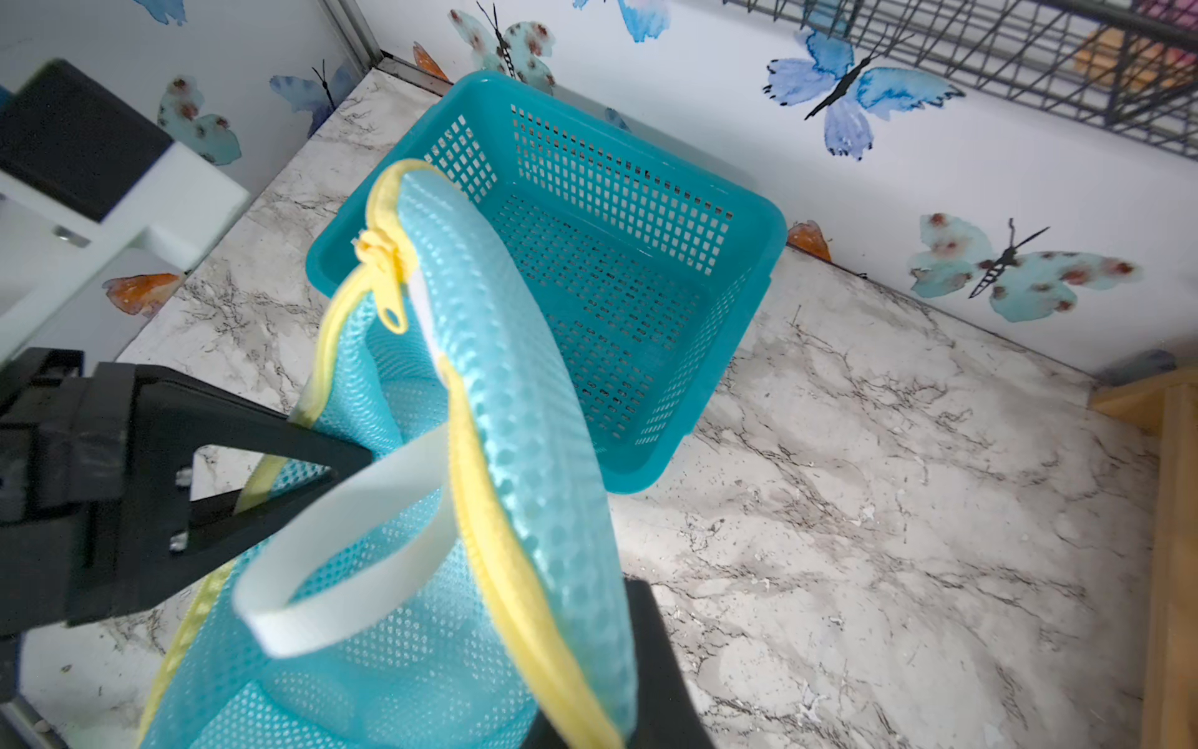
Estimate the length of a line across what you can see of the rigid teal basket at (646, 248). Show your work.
Actual size ≈ 35.2 cm
Edges: (397, 144), (724, 370)
Size in pixels = √((724 - 397)² + (370 - 144)²) = 397 px
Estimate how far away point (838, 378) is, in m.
0.414
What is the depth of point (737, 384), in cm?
41.7
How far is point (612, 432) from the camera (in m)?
0.405
